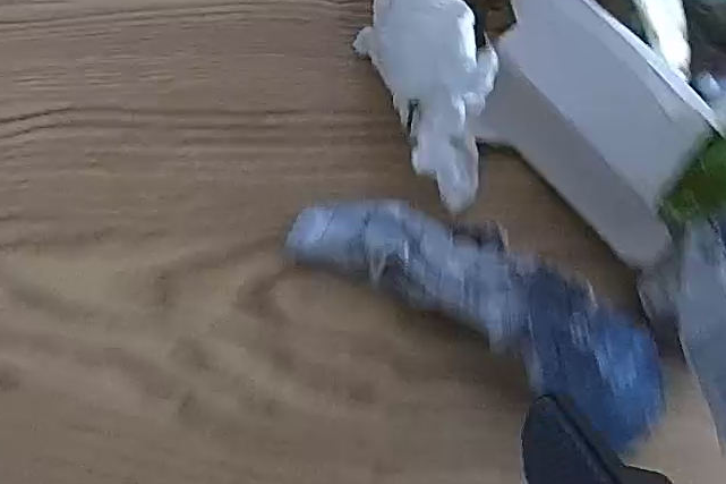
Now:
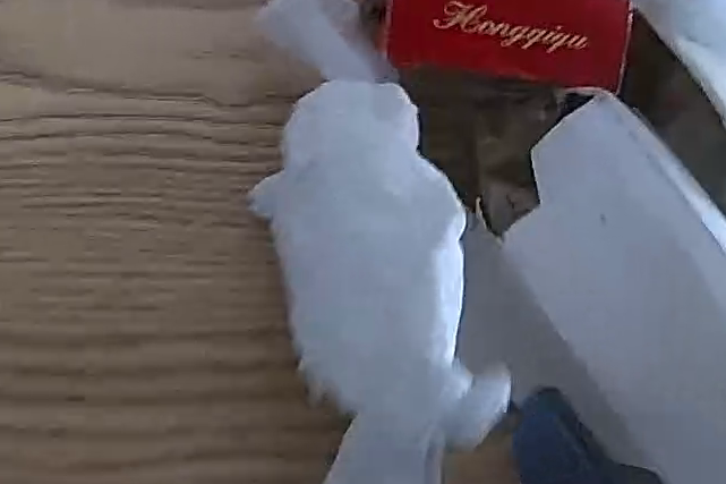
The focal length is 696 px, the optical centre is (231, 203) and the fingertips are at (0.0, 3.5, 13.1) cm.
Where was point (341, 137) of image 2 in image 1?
out of view
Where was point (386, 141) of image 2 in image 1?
out of view
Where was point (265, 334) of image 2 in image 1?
[372, 111]
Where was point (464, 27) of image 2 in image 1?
out of view
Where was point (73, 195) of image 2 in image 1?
[245, 42]
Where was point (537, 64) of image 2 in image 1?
out of view
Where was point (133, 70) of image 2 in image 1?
out of view
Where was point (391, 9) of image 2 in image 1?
out of view
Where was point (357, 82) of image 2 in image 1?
out of view
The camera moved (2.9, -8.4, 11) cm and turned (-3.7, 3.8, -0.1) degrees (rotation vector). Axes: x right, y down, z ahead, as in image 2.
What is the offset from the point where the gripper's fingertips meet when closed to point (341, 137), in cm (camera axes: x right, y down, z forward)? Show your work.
Match in image 1: out of view, so can't triangulate
Depth by eye ≈ 14.1 cm
Right of the camera = (x - centre x) * depth / focal length = (341 - 231) * 14.1 / 696 = 2.2 cm
Down from the camera = (y - centre y) * depth / focal length = (137 - 203) * 14.1 / 696 = -1.3 cm
From the fingertips = (right, down, depth) - fingertips = (2.2, -1.3, 14.1) - (0.0, 3.5, 13.1) = (2.2, -4.8, 1.0) cm
Is that point where the fingertips would close? no
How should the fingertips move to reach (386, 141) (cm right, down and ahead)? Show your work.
Match in image 1: out of view, so can't triangulate
Depth by eye ≈ 13.6 cm
Right of the camera = (x - centre x) * depth / focal length = (386 - 231) * 13.6 / 696 = 3.0 cm
Down from the camera = (y - centre y) * depth / focal length = (141 - 203) * 13.6 / 696 = -1.2 cm
From the fingertips = (right, down, depth) - fingertips = (3.0, -1.2, 13.6) - (0.0, 3.5, 13.1) = (3.0, -4.7, 0.5) cm
Is that point where the fingertips would close? no
